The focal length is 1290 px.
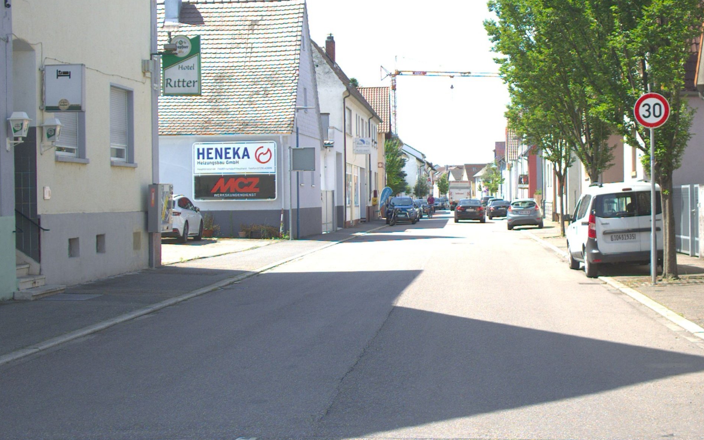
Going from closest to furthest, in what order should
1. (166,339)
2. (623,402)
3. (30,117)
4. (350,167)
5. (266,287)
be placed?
(623,402), (166,339), (30,117), (266,287), (350,167)

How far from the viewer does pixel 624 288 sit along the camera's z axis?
850 inches

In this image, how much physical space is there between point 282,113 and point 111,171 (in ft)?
77.3

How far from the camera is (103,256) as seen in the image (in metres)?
23.7

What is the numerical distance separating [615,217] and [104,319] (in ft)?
37.7

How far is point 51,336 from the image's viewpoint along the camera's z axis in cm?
1481

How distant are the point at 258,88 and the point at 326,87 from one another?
18.4 feet

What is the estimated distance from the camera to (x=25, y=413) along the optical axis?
380 inches

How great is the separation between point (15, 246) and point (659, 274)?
12.1 m

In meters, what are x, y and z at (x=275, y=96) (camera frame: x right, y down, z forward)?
(-2.87, -4.59, 48.36)

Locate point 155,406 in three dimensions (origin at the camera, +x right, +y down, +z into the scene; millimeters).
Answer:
(-1498, 1413, 9841)

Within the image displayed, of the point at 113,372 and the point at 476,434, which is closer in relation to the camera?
the point at 476,434

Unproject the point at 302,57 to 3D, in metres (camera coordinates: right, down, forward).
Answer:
(-1.88, -6.14, 49.14)

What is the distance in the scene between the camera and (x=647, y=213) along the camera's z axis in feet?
80.6

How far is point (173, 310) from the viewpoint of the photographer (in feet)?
62.0

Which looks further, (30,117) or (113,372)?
(30,117)

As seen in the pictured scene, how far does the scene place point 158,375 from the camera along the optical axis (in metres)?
11.6

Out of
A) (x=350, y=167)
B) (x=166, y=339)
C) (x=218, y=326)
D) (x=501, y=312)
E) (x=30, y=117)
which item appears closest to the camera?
(x=166, y=339)

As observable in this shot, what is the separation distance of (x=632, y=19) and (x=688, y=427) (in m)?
14.5

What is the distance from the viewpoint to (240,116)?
47.9 m

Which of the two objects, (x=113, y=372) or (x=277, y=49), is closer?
(x=113, y=372)

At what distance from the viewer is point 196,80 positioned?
2831 cm

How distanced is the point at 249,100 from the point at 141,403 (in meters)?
38.9
